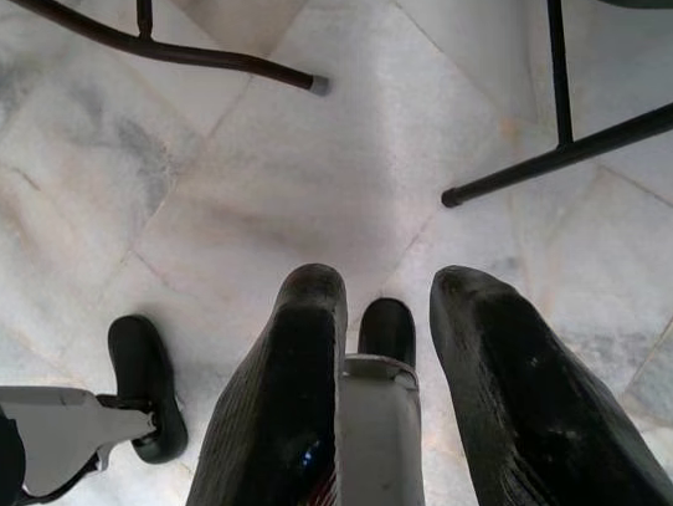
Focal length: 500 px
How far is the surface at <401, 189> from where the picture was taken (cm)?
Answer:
68.3 centimetres
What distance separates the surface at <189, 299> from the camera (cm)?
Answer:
69.4 centimetres
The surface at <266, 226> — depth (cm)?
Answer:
69.6 centimetres
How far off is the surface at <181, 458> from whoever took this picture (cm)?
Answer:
67.1 centimetres
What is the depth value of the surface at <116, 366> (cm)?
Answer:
65.7 centimetres
